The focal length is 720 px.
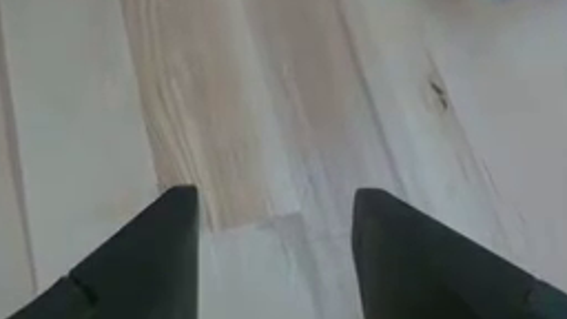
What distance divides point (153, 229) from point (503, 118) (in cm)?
19.4

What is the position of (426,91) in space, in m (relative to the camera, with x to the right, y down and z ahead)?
(0.049, -0.024, 0.258)

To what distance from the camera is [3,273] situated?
0.23 m

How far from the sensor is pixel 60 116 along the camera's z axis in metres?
0.24

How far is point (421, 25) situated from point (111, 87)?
114 millimetres

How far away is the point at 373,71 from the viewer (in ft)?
0.85

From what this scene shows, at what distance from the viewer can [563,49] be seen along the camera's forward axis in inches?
10.57

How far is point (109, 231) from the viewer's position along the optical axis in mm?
233

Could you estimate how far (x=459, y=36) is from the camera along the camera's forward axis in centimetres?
26.6

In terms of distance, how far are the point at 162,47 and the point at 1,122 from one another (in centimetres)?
6.2

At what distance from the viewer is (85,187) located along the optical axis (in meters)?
0.24

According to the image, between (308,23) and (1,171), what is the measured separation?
120 mm

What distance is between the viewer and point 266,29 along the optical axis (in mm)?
260

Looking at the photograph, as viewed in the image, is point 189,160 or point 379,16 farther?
point 379,16

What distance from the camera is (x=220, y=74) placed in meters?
0.25

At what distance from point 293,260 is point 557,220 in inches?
3.46

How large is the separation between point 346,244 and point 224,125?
0.06 meters

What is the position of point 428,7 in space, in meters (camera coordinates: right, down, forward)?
(0.053, -0.056, 0.269)

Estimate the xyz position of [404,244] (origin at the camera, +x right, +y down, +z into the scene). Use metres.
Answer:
(0.014, 0.010, 0.088)
